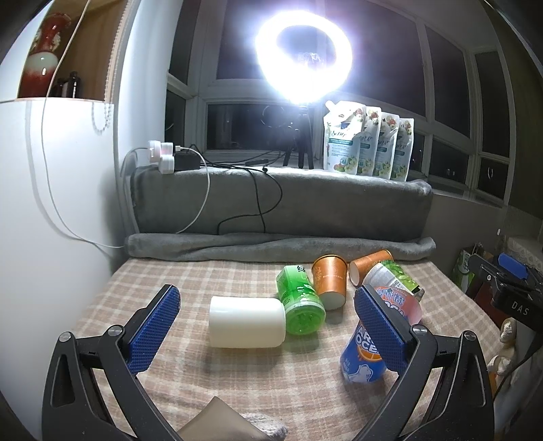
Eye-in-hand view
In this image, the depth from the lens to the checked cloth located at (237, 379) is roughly 0.208m.
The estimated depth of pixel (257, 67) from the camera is 0.951m.
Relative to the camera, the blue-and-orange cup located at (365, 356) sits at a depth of 0.175m.
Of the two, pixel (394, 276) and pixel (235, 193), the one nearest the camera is pixel (394, 276).
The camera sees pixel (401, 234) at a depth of 0.516m.
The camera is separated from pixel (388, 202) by 0.479m.
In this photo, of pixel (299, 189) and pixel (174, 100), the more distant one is pixel (174, 100).
